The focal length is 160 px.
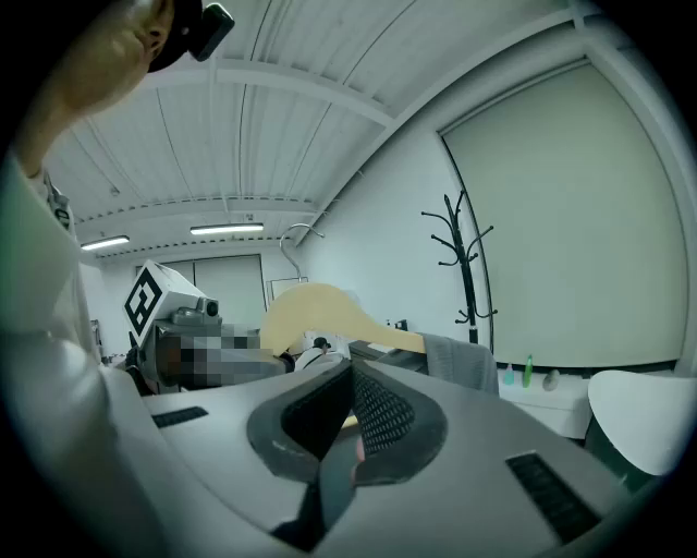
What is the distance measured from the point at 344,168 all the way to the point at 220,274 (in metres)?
3.773

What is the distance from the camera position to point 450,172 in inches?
40.16

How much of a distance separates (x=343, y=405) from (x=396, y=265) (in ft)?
5.204

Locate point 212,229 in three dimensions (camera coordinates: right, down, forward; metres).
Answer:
(-2.145, -0.760, 2.082)

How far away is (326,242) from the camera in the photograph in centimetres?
292.4

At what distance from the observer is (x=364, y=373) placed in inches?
3.50

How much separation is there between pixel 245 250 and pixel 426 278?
416.0 centimetres

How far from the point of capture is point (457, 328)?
3.609ft

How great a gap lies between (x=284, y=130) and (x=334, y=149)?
24.13 inches

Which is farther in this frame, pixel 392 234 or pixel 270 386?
pixel 392 234

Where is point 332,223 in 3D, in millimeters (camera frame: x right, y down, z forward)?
(-290, -898, 2650)

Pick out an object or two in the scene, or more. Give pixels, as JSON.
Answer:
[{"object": "garment", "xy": [463, 361]}, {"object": "hanger", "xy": [309, 310]}]

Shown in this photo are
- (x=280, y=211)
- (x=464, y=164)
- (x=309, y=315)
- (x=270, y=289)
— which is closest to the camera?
(x=309, y=315)

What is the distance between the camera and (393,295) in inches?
65.47

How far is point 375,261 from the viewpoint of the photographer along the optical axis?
185.9cm

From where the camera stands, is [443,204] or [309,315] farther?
[443,204]

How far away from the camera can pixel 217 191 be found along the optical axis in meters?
1.792

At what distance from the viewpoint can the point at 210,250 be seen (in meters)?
3.326
